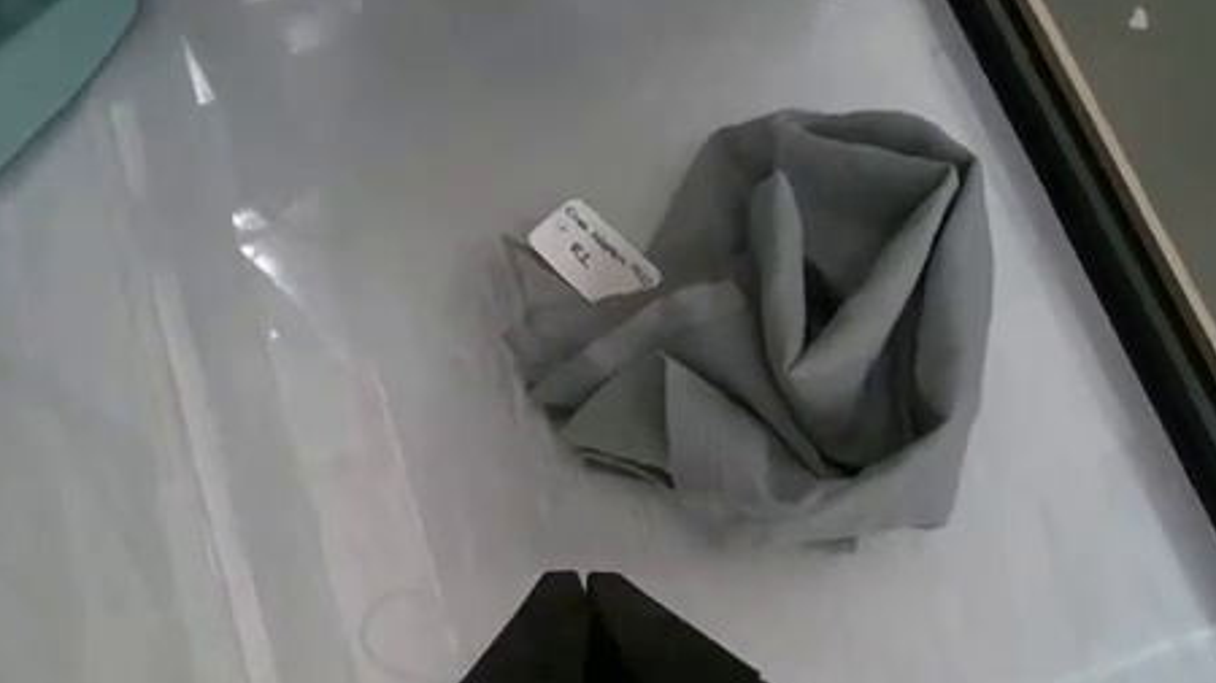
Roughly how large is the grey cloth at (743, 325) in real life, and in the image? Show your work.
True size ≈ 16.2 cm
Endpoints: (517, 325), (987, 325)
Size in pixels = 987 − 517 = 470 px
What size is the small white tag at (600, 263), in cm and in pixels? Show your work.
True size ≈ 4.5 cm
Endpoints: (548, 217), (631, 291)
Size in pixels = √((631 − 548)² + (291 − 217)²) = 111 px
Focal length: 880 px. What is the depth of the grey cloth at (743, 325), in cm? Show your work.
Depth = focal length × true size / size in pixels = 880 × 16.2 / 470 = 30.3 cm
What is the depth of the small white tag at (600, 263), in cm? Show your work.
Depth = focal length × true size / size in pixels = 880 × 4.5 / 111 = 35.7 cm
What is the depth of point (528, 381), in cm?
34.4
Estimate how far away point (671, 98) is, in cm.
38.8
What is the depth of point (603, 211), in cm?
37.3
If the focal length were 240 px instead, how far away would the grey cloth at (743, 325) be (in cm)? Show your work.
Depth = focal length × true size / size in pixels = 240 × 16.2 / 470 = 8.3 cm
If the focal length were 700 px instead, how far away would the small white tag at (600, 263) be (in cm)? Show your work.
Depth = focal length × true size / size in pixels = 700 × 4.5 / 111 = 28.4 cm
